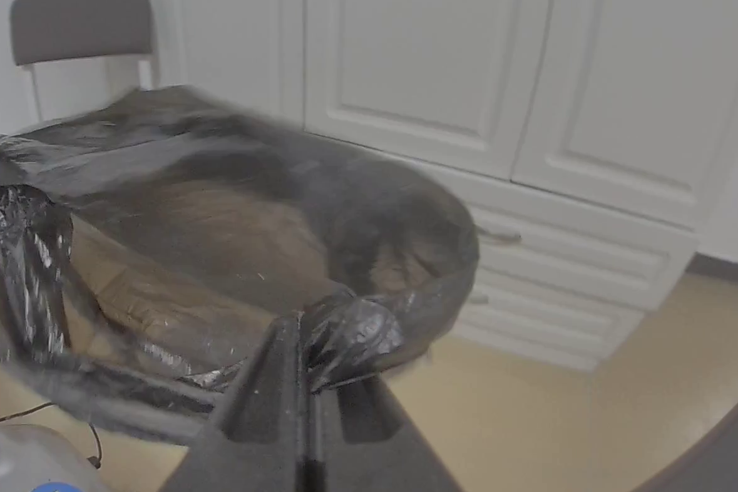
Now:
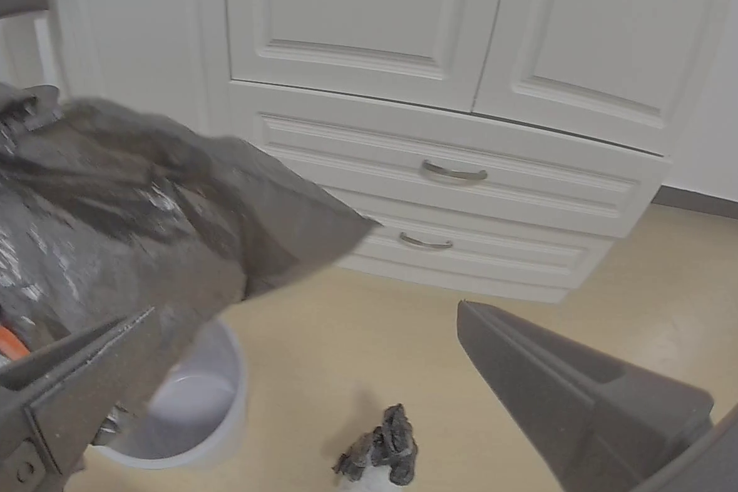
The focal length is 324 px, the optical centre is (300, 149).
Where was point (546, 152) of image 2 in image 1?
[578, 221]
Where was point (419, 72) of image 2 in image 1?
[464, 142]
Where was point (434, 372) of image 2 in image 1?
[455, 419]
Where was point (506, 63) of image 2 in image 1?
[543, 138]
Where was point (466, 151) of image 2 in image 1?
[503, 214]
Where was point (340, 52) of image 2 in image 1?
[397, 120]
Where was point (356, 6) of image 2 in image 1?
[413, 83]
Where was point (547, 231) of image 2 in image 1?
[579, 297]
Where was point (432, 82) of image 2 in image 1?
[475, 152]
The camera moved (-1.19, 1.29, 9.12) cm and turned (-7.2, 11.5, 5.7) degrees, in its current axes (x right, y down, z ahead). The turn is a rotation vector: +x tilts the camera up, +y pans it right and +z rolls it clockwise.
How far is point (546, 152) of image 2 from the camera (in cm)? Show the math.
In image 1: (578, 221)
Lens distortion: too large to triangulate
Depth ≈ 43.4 cm
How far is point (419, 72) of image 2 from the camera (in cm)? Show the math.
In image 1: (464, 142)
Lens distortion: too large to triangulate
Depth ≈ 45.7 cm
